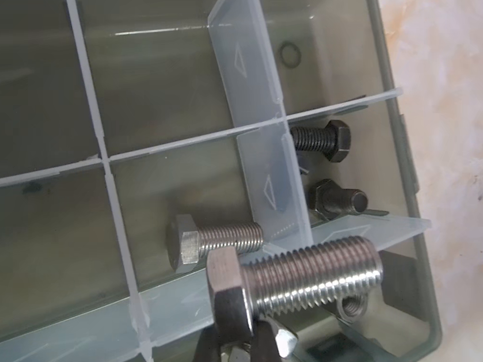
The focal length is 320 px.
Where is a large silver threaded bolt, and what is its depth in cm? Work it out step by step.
Position in the image: (329, 271)
Edges: (211, 297), (381, 277)
Size in pixels = sqrt((381 - 211)^2 + (297 - 277)^2) = 171 px
Physical size: about 5.0 cm
Depth = focal length * physical size / size in pixels = 320 * 5.0 / 171 = 9.4 cm
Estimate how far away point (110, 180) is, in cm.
10.9
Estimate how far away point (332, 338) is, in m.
0.187
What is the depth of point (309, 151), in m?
0.202
